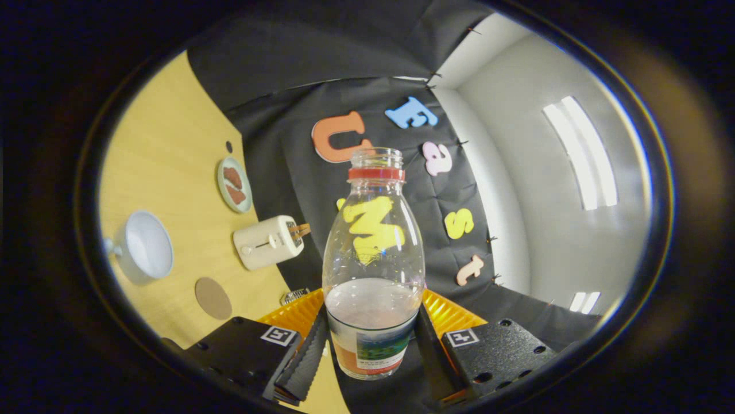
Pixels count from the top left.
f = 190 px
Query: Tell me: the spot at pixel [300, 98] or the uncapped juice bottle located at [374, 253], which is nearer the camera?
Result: the uncapped juice bottle located at [374, 253]
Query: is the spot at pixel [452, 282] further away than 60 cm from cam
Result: yep
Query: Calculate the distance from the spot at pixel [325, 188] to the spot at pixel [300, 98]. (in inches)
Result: 25.3 in
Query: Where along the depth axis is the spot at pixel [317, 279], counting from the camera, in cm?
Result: 76.6 cm
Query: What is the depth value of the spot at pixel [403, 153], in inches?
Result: 40.3 in
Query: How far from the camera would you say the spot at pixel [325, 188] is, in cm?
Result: 82.7 cm
